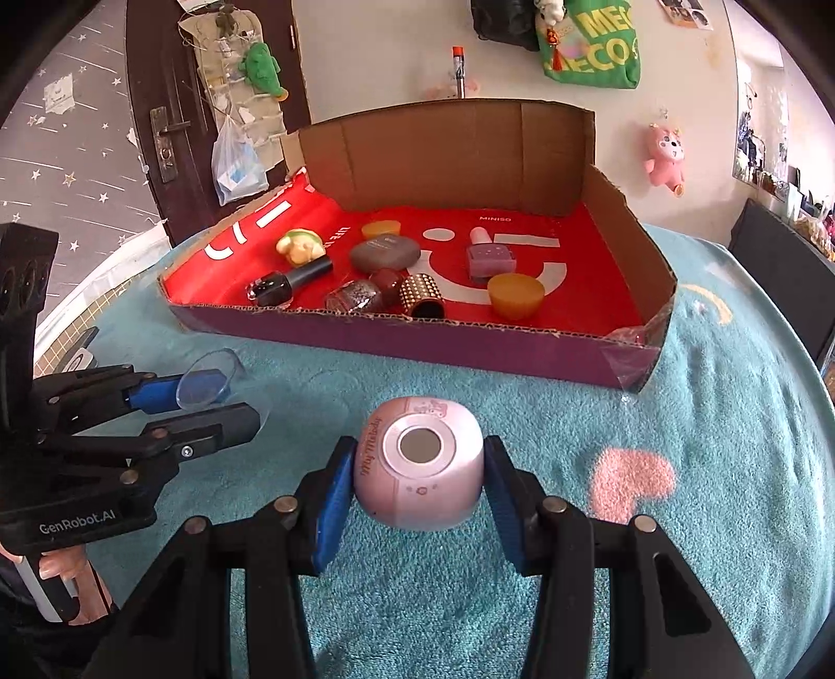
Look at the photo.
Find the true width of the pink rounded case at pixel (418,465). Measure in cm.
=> 4.4 cm.
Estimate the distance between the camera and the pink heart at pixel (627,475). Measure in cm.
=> 11.8 cm.
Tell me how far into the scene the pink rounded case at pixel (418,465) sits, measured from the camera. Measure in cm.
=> 9.8 cm.
